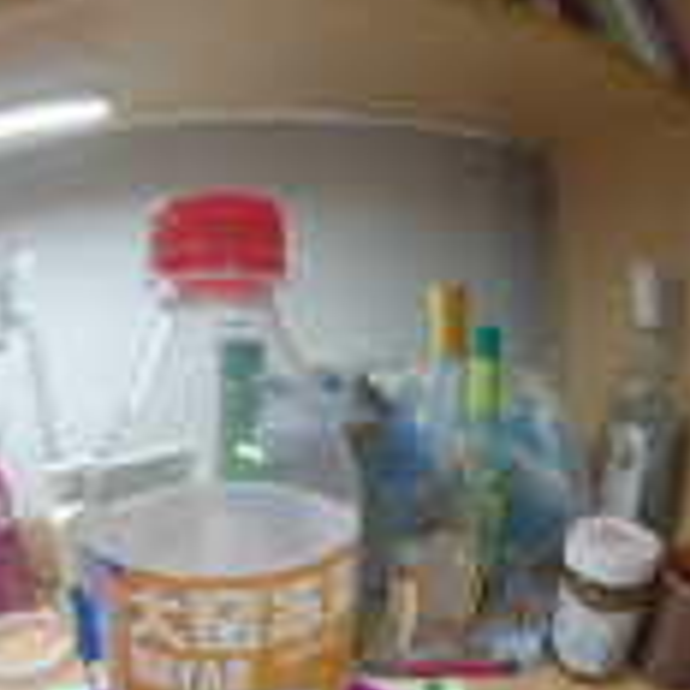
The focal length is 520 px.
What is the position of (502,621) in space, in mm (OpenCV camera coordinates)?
(150, 227, 394)

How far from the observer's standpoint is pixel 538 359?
2.381 ft

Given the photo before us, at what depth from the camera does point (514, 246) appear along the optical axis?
0.704 meters

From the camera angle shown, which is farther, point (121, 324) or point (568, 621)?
point (121, 324)

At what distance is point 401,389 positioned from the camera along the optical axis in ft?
1.361

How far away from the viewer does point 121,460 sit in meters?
0.083

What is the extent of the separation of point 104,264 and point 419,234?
1.274 feet

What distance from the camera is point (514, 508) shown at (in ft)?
1.505

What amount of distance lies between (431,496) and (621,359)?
12.07 inches

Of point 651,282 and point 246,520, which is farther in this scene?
point 651,282

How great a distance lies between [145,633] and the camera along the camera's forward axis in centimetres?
7.6

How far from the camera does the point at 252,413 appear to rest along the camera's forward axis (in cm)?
8.8

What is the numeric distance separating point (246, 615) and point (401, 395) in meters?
0.340

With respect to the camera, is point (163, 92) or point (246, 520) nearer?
point (246, 520)

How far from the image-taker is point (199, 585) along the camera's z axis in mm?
75

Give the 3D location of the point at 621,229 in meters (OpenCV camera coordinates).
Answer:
(0.306, -0.142, 0.494)

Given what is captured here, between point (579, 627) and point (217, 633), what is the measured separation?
1.186 ft

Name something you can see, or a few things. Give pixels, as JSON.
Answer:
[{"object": "wooden bookshelf", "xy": [276, 14]}, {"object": "clear bottle", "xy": [223, 568]}]
